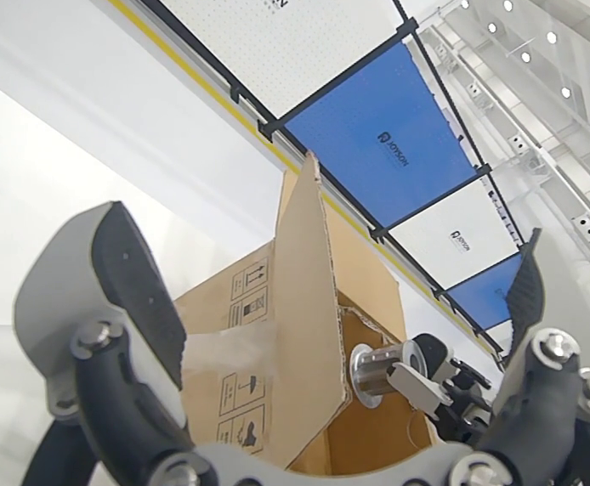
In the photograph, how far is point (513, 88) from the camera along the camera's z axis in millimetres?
9191

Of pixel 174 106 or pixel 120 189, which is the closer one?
pixel 120 189

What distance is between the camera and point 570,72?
8419mm

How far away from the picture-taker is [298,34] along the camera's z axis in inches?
86.96

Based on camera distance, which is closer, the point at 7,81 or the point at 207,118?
the point at 7,81

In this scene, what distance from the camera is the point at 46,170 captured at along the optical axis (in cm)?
44.6

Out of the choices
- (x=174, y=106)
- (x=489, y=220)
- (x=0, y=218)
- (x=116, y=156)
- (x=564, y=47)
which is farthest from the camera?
(x=564, y=47)

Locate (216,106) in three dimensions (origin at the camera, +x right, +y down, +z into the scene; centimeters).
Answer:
(-43.6, -76.0, 224.5)

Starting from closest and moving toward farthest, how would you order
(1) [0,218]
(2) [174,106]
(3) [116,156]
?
(1) [0,218] < (3) [116,156] < (2) [174,106]

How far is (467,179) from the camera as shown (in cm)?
316.6

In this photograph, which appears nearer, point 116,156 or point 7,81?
point 7,81

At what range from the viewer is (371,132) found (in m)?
2.756

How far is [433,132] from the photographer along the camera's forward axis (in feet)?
9.151

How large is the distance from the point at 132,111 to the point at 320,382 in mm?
1628

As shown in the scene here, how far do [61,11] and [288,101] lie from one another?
130.4 cm

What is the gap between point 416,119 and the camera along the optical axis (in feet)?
8.860

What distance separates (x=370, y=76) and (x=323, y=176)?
83.0 centimetres

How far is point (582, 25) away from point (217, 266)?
34.915ft

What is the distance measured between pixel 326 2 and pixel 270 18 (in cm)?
31.1

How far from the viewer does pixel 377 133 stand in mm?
2762

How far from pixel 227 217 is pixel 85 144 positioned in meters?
0.656

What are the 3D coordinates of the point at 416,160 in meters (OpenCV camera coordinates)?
(0.915, -0.625, 2.965)

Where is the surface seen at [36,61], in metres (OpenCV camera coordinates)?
(-0.845, -0.590, 1.322)
